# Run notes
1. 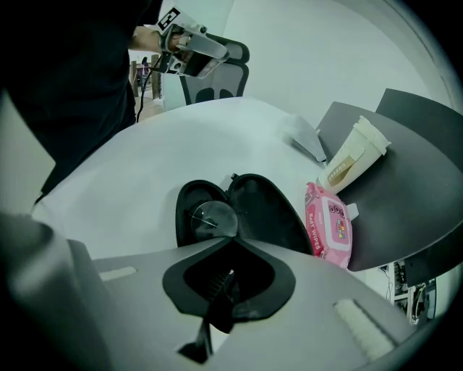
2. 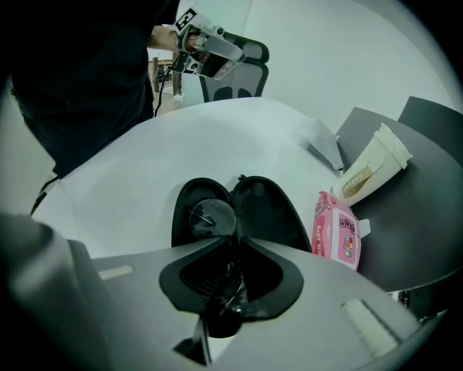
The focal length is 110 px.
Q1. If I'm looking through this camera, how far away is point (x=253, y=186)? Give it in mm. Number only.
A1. 159

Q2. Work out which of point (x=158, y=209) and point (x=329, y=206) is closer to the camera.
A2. point (x=158, y=209)

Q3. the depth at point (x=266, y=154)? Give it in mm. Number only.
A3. 240

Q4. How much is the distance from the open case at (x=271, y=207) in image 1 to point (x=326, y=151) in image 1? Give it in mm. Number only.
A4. 444

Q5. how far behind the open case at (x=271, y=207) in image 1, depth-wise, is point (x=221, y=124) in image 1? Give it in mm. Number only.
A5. 147

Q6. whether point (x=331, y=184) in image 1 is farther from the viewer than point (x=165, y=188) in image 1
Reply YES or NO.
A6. YES.

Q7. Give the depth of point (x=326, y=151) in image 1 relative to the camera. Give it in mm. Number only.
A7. 374

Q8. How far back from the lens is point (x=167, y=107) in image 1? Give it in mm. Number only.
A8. 1770

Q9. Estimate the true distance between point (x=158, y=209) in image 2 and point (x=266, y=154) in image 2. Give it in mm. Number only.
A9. 230

